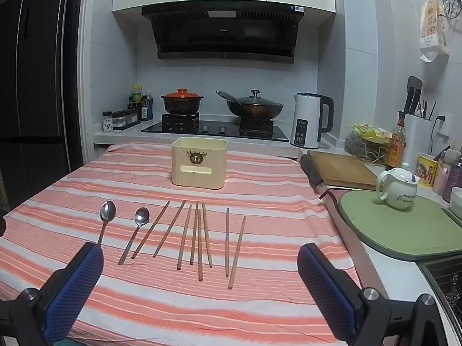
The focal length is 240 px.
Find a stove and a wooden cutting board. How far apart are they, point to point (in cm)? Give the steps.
Stove: pixel (172, 123), depth ~ 130.2 cm
Wooden cutting board: pixel (342, 170), depth ~ 65.2 cm
Gap in the image plane ~ 66.5 cm
Depth gap = 130.2 - 65.2 = 65.0 cm
Total distance = sqrt(gap in the image plane**2 + depth gap**2) = sqrt(66.5**2 + 65.0**2) = 93.0 cm
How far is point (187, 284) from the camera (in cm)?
35.5
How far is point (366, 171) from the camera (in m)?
0.658
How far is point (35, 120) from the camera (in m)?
1.148
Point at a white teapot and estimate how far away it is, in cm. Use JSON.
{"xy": [398, 182], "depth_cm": 40.1}
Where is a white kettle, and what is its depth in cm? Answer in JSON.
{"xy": [306, 129], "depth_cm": 93.8}
